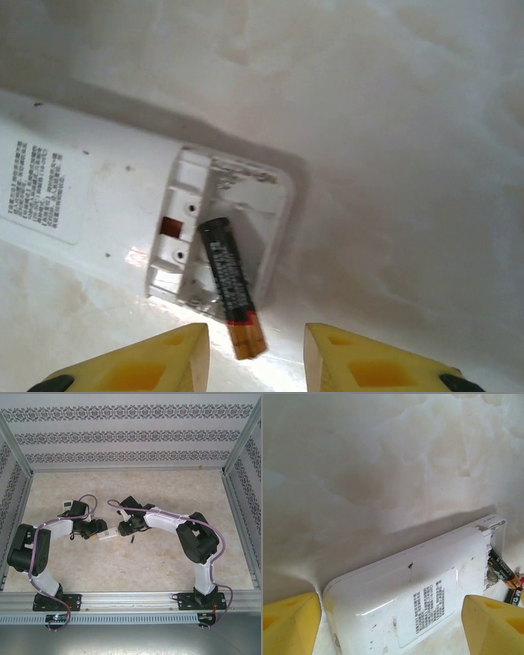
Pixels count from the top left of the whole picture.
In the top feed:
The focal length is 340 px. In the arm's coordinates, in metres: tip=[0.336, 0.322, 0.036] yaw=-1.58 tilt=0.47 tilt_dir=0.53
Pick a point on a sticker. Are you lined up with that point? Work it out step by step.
Sticker: pixel (35, 186)
Where the gripper would land: (275, 307)
Offset right in the image ~ -0.081 m
Offset up in the image ~ 0.043 m
Image right, in the arm's axes = (cos(yaw), sin(yaw)) = (cos(-1.58), sin(-1.58)) = (-0.009, -1.000)
Image up, in the arm's axes = (-sin(yaw), cos(yaw)) = (1.000, -0.009)
Move = offset right * image right + offset up * image up = -0.081 * (-0.009, -1.000) + 0.043 * (1.000, -0.009) = (0.044, 0.081) m
New position = tip + move = (0.336, 0.322) + (0.044, 0.081) = (0.380, 0.403) m
Length of the move = sqrt(0.044**2 + 0.081**2) = 0.092 m
Lined up (within 0.02 m)? 0.092 >= 0.02, so no
